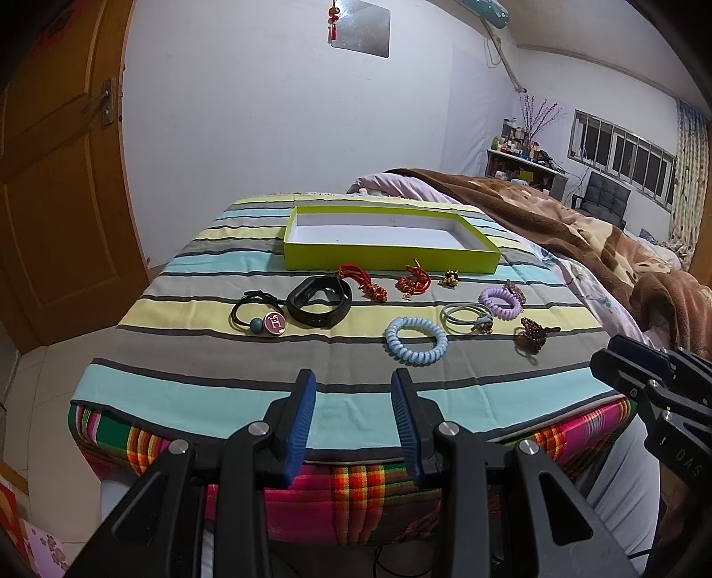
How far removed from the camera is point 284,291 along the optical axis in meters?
0.27

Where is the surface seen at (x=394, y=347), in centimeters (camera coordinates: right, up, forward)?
(3.4, -3.3, 21.1)

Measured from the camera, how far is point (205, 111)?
0.90 m

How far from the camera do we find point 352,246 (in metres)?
0.30

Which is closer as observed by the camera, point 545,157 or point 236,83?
point 236,83

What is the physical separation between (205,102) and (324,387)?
4.556ft

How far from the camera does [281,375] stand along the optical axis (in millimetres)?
187

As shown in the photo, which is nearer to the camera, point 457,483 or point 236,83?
point 457,483

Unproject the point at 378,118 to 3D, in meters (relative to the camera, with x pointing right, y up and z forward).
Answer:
(0.166, 1.130, 1.365)

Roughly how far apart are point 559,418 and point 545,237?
2.372 ft

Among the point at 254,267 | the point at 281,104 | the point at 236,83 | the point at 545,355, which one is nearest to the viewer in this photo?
the point at 545,355

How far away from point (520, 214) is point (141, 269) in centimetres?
137.3

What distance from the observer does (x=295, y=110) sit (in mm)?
1124

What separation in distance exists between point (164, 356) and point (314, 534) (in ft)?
0.58

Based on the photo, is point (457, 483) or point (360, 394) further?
point (360, 394)

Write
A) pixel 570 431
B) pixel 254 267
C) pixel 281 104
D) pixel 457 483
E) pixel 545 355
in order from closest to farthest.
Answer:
pixel 457 483 → pixel 570 431 → pixel 545 355 → pixel 254 267 → pixel 281 104

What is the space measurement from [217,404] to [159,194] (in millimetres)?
1344

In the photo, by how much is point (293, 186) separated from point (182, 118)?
72.8cm

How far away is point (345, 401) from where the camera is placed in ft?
0.57

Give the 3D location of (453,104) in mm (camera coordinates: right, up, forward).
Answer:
(768, 1514, 1535)

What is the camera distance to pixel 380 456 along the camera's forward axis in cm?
14.2

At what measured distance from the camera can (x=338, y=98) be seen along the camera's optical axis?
1.18 meters

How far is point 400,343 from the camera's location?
0.735 feet
